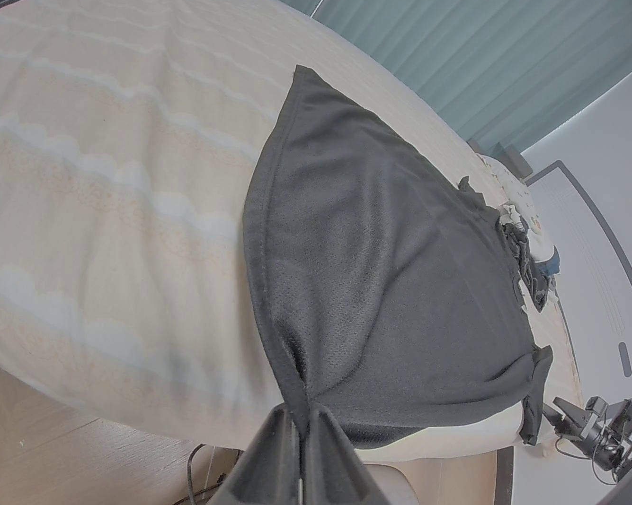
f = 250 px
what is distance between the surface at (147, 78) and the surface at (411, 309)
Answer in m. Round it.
approx. 0.28 metres
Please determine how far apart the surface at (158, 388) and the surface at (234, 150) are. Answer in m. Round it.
approx. 0.16 metres
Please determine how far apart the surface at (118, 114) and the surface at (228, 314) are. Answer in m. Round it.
approx. 0.15 metres
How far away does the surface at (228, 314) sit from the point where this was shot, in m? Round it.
approx. 0.11 metres
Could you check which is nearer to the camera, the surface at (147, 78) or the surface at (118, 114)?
the surface at (118, 114)
